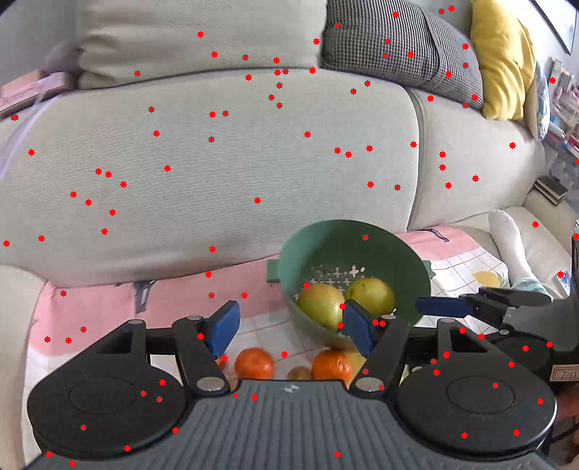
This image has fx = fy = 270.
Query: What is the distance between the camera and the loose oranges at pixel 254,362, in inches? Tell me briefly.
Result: Approximately 10.6 inches.
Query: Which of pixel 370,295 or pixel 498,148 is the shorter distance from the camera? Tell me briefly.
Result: Closer: pixel 370,295
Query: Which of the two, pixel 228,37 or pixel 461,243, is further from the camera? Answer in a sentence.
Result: It's pixel 461,243.
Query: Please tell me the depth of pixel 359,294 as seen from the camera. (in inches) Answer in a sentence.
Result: Pixel 359,294 sits about 13.0 inches away.
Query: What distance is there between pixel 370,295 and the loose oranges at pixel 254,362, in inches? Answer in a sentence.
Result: I get 6.4 inches.
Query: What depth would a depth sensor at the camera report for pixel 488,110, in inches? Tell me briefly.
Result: Around 21.4 inches.
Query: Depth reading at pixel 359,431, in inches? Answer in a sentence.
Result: I'd estimate 1.8 inches.
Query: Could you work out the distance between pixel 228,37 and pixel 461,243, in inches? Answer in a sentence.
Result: My estimate is 23.7 inches.
